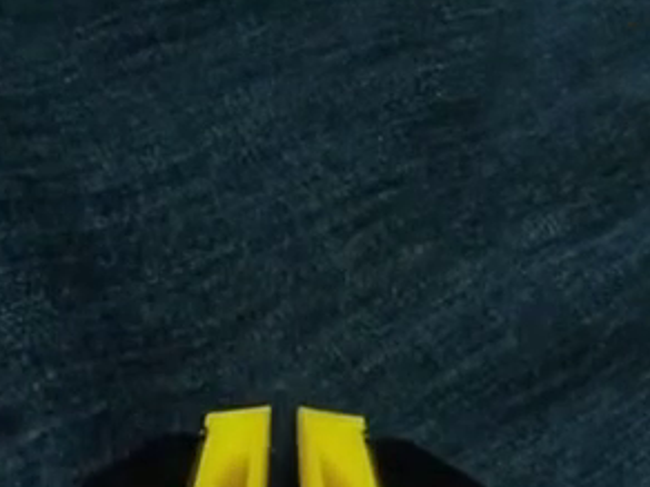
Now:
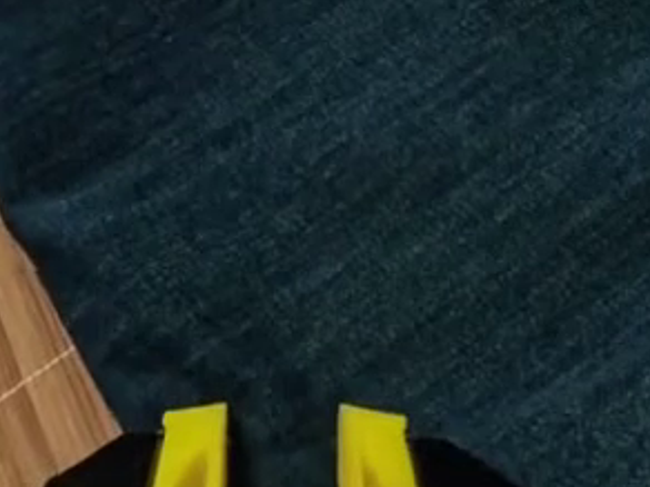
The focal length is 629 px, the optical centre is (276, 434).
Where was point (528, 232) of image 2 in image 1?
[393, 386]
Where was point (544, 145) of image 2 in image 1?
[426, 294]
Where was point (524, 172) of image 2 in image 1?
[400, 320]
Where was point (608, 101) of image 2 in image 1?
[501, 254]
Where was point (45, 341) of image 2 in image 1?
out of view
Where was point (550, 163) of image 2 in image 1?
[429, 315]
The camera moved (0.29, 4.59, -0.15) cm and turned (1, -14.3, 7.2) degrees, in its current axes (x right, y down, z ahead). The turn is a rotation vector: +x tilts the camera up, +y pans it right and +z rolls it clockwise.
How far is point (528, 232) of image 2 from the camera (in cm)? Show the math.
Same point in image 1: (393, 386)
Lens distortion: too large to triangulate
Depth ≈ 19.1 cm
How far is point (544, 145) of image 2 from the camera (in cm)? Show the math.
Same point in image 1: (426, 294)
Lens distortion: too large to triangulate
Depth ≈ 19.3 cm
